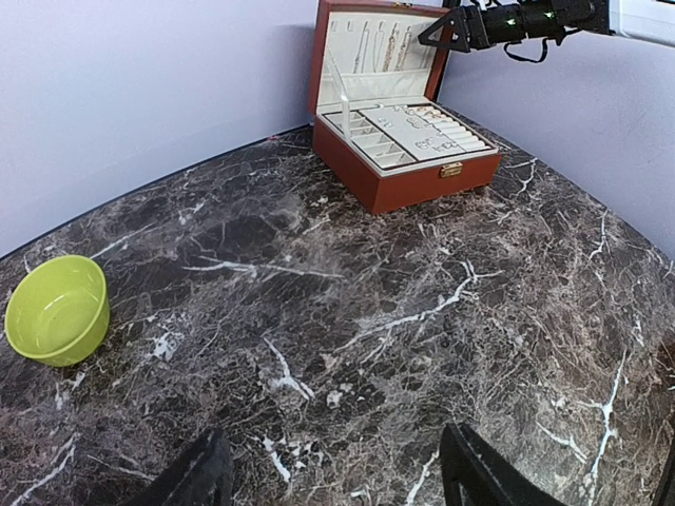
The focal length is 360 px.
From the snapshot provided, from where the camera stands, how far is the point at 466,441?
0.253 ft

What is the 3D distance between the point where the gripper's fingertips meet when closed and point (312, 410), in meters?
0.197

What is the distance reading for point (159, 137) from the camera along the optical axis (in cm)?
45.0

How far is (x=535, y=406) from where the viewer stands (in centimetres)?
28.3

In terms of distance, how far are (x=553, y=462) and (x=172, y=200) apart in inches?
20.26

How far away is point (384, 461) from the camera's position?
0.249 metres

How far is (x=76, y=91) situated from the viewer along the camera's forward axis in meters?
0.328

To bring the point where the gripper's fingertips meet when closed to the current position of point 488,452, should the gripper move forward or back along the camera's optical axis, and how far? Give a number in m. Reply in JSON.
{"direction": "back", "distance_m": 0.022}

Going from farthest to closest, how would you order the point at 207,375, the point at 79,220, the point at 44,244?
the point at 79,220, the point at 44,244, the point at 207,375

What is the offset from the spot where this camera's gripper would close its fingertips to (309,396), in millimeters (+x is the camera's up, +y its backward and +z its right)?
(-64, -191, -18)

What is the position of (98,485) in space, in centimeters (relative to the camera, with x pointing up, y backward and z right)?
(-18.2, -20.4, -18.2)

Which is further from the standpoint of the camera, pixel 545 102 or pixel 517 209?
pixel 545 102

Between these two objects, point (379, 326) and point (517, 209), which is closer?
point (379, 326)

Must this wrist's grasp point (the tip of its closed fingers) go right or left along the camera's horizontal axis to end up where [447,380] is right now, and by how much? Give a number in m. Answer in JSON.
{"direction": "right", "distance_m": 0.105}

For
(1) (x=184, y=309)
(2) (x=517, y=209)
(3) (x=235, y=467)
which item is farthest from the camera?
(2) (x=517, y=209)

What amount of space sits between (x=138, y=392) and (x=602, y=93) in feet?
2.764

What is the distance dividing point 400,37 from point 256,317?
446 millimetres

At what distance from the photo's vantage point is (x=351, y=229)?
426 mm

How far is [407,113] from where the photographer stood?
0.538 meters

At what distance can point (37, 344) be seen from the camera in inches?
10.11

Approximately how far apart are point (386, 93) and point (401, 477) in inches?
21.04

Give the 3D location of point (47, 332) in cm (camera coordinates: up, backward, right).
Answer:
(-7.7, -27.5, -27.6)

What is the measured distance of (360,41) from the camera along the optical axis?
453mm

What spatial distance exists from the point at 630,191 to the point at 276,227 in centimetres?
67.8

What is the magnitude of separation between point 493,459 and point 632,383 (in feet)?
1.316

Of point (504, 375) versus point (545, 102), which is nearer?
point (504, 375)

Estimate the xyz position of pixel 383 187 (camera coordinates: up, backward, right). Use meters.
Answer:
(0.079, -0.419, 0.064)
